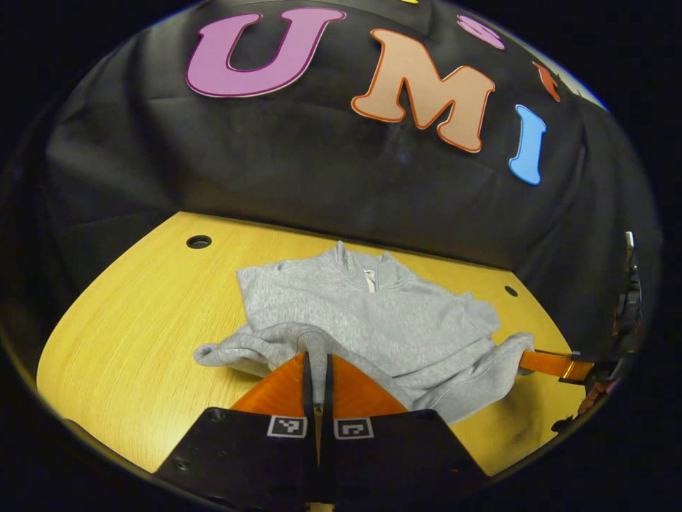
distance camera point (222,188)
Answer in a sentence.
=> I'd estimate 17.3 in.
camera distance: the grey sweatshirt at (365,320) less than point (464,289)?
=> Yep
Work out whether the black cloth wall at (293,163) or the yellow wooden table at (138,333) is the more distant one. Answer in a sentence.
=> The black cloth wall lies farther out.
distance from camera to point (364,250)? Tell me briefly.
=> 20.5 in from the camera.
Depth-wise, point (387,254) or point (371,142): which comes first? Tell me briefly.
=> point (371,142)
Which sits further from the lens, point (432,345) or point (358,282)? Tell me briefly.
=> Point (358,282), by depth.
